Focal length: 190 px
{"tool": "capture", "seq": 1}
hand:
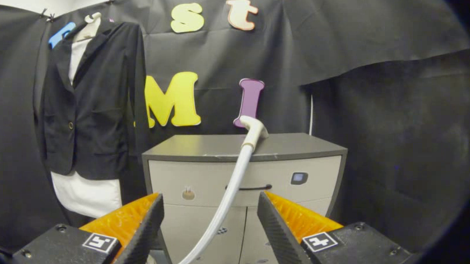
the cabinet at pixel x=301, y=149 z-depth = 47.0 centimeters.
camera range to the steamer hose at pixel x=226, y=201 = 36.2 centimeters.
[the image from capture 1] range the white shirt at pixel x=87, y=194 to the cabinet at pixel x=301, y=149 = 67.2 centimeters.
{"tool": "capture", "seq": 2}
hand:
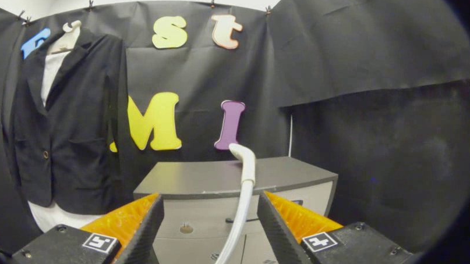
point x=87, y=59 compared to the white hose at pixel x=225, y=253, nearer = The white hose at pixel x=225, y=253.
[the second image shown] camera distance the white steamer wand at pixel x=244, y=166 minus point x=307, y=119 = -38.2 centimeters.
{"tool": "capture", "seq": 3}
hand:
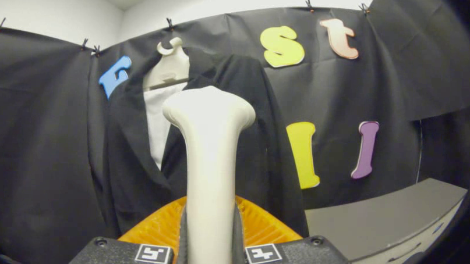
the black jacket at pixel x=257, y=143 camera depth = 32.7 centimeters.
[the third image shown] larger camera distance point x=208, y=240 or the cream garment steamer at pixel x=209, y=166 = The cream garment steamer at pixel x=209, y=166.
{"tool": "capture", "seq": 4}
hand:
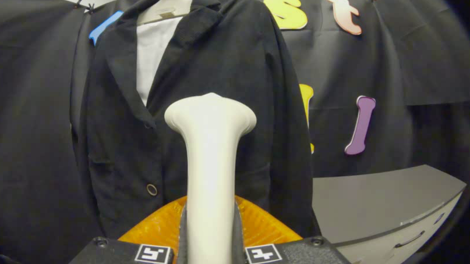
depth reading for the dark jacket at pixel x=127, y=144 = 27.2 centimeters.
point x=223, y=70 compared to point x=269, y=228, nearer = Point x=269, y=228.
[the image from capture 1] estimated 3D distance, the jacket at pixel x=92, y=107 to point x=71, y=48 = 32.3 centimeters.
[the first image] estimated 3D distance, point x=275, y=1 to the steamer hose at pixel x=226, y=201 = 124.2 centimeters.
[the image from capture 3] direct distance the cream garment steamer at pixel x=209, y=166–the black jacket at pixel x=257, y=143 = 21.3 centimeters.
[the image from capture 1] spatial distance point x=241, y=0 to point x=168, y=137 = 102.1 centimeters.
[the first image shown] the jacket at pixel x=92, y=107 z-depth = 44.4 centimeters.
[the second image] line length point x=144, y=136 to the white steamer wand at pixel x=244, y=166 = 55.7 centimeters.
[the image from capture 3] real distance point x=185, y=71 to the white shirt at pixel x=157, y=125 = 15.0 centimeters.
